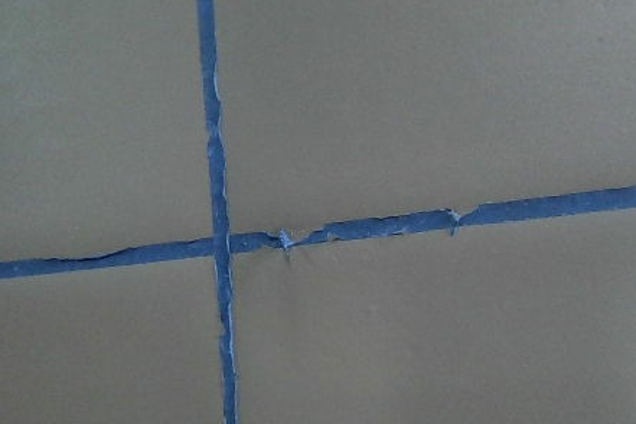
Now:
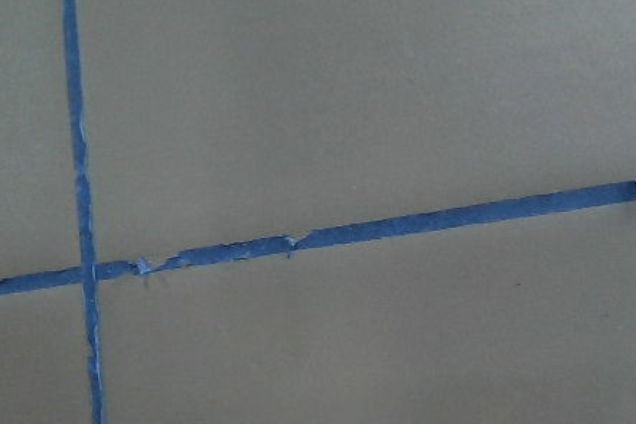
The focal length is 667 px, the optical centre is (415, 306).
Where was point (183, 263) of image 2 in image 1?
[330, 236]
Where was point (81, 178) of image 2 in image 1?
[214, 139]
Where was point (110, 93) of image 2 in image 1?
[248, 47]
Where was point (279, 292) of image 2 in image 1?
[439, 272]
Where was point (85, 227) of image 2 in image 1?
[219, 194]
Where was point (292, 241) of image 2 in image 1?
[456, 216]
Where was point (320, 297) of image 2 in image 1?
[488, 279]
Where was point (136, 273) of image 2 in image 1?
[277, 246]
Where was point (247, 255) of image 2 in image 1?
[403, 231]
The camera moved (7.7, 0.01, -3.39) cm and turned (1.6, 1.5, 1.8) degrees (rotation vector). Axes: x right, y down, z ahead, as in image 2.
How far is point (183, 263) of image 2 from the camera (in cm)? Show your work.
Same point in image 1: (330, 236)
Lens distortion: small
Corrected for the turn = (330, 236) rotated by (-1.6, -1.5, -1.8) degrees = (311, 258)
Parallax in x = 311 − 183 = 128 px
Pixels from centre = 311 − 415 = -104 px
Depth = (focal length × move right − pixels from centre × move ahead) / parallax = (667 × 7.7 − (-104) × (-3.39)) / 128 = (5135.9 − 352.56) / 128 = 4783.34 / 128 = 37.4 cm
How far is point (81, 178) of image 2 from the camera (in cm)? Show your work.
Same point in image 1: (214, 139)
Lens distortion: small
Corrected for the turn = (214, 139) rotated by (-1.6, -1.5, -1.8) degrees = (191, 164)
Parallax in x = 191 − 81 = 110 px
Pixels from centre = 191 − 415 = -224 px
Depth = (focal length × move right − pixels from centre × move ahead) / parallax = (667 × 7.7 − (-224) × (-3.39)) / 110 = (5135.9 − 759.36) / 110 = 4376.54 / 110 = 39.8 cm
